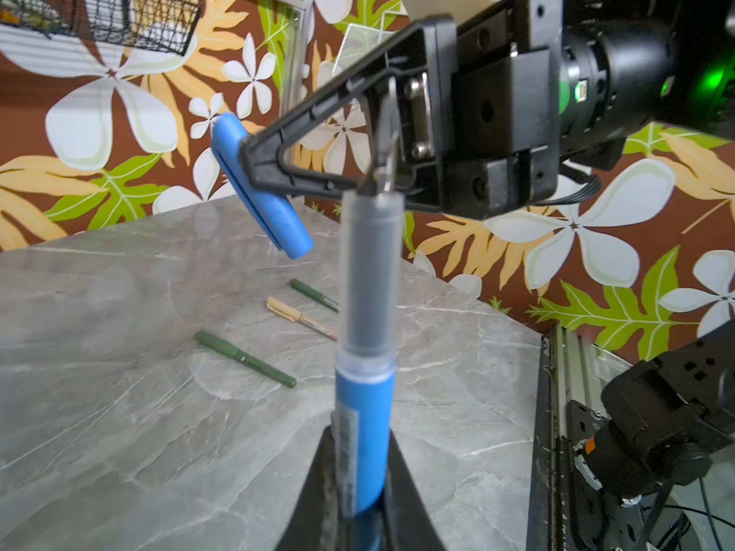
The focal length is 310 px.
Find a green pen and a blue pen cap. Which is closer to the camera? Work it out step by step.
Green pen: pixel (210, 340), depth ≈ 38.6 cm
Blue pen cap: pixel (271, 209), depth ≈ 12.7 cm
Compare the depths: 12.7 < 38.6
Answer: blue pen cap
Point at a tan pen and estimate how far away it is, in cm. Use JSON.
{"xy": [290, 313], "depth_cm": 46.3}
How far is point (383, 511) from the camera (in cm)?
7.0
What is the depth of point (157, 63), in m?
0.493
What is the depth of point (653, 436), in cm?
30.0
